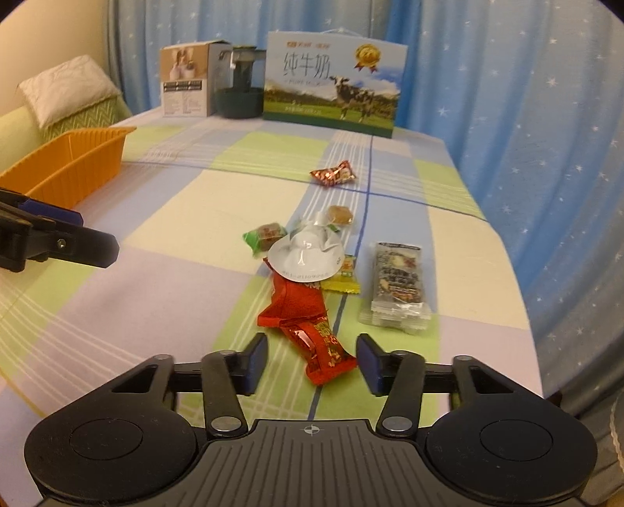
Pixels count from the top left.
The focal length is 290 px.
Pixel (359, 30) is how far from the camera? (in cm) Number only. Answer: 52
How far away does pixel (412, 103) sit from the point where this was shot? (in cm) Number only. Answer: 62
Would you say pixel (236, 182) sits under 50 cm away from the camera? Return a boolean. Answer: True
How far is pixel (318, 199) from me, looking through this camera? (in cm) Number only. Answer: 32
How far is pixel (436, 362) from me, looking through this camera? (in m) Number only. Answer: 0.18
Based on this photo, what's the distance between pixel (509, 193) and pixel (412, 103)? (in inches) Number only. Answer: 13
